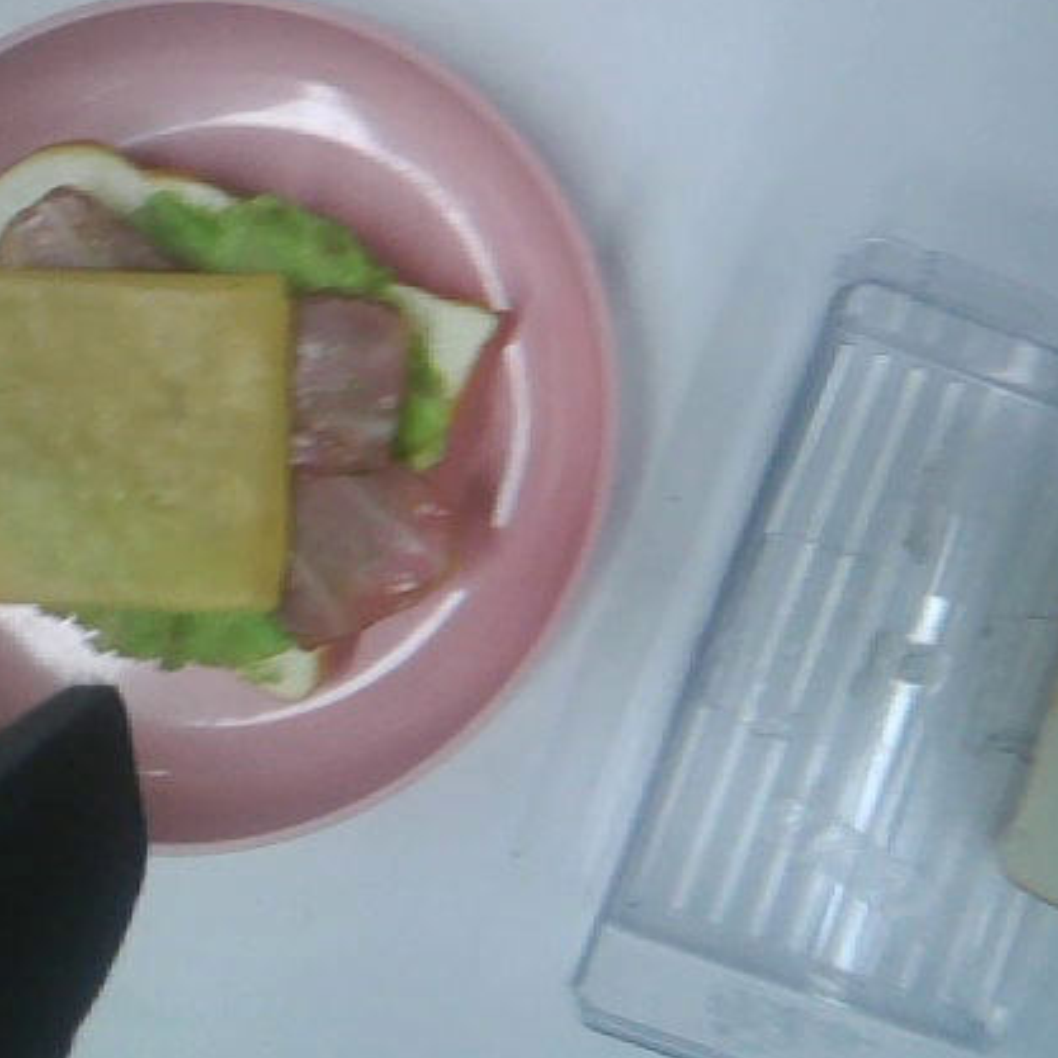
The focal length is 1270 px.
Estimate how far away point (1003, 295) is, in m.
0.353
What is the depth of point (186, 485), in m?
0.306
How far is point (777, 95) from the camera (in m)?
0.350
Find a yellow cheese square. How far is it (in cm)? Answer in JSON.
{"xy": [102, 417], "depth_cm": 30.3}
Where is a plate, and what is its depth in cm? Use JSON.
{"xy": [254, 95], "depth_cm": 32.9}
